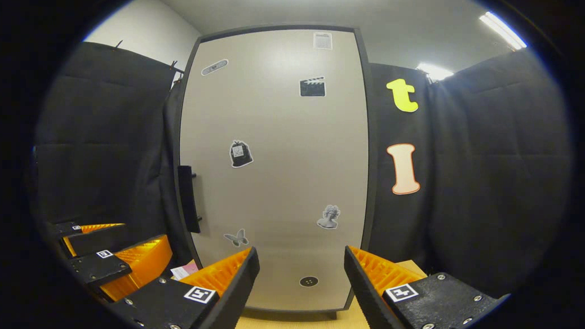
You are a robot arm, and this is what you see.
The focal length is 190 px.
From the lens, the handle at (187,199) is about 0.281 metres away.
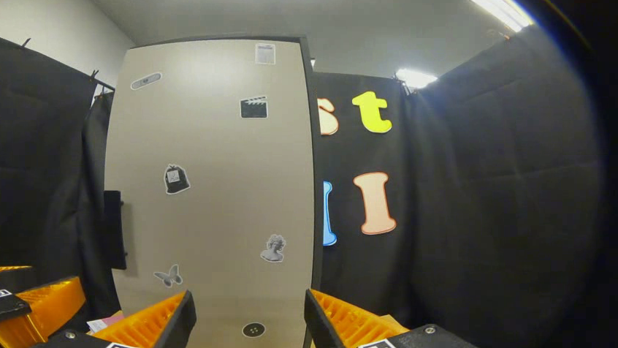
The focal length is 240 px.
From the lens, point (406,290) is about 0.940 metres away.
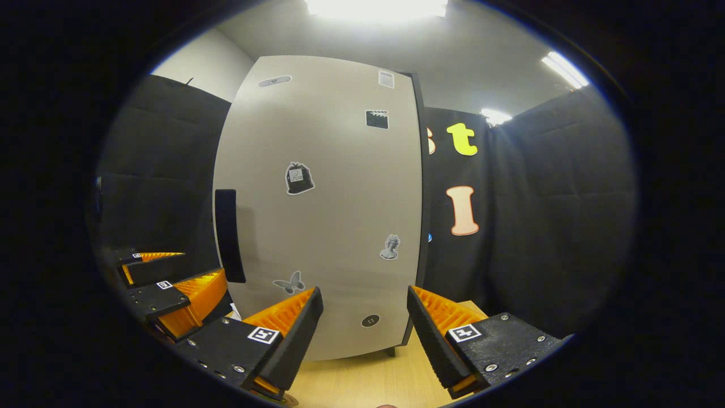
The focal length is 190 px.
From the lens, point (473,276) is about 0.833 metres away.
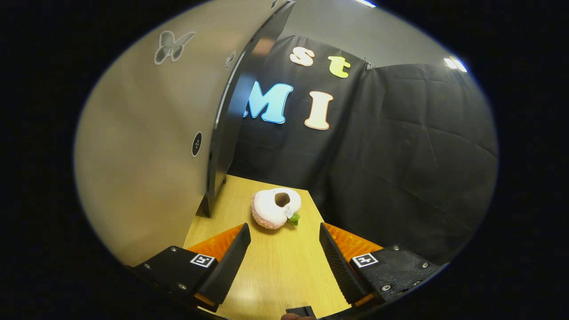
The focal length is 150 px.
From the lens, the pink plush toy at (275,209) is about 0.371 metres away.
